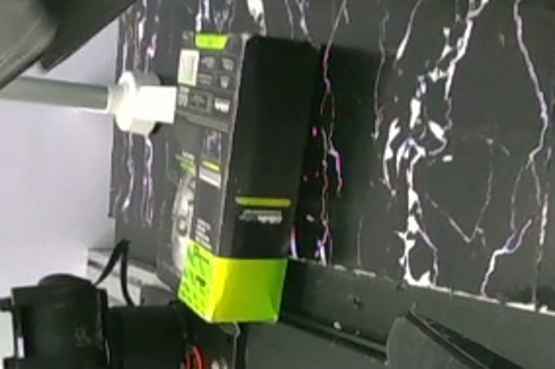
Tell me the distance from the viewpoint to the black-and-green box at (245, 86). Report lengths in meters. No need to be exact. Around 0.46 m.
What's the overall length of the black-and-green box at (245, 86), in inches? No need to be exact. Around 7 in.
